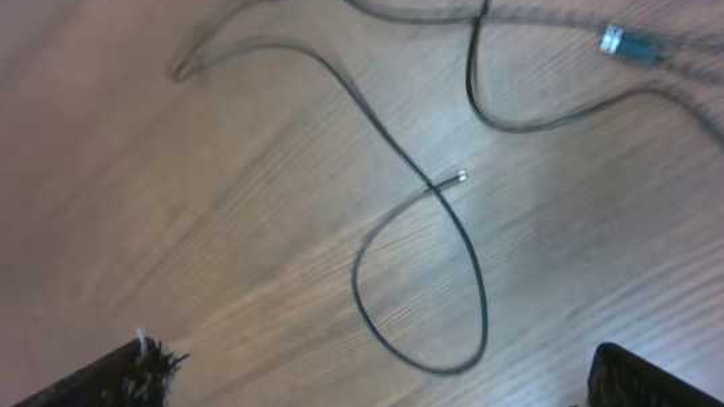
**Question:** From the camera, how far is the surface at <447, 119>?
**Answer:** 15.2 in.

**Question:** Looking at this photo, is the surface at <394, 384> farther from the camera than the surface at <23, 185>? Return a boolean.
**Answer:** False

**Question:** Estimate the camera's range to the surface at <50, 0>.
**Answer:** 19.4 in.

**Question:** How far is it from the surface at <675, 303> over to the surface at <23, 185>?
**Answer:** 28.1 in.

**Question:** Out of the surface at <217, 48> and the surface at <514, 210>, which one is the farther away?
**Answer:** The surface at <217, 48>.

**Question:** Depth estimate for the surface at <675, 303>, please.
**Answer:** 13.6 in.

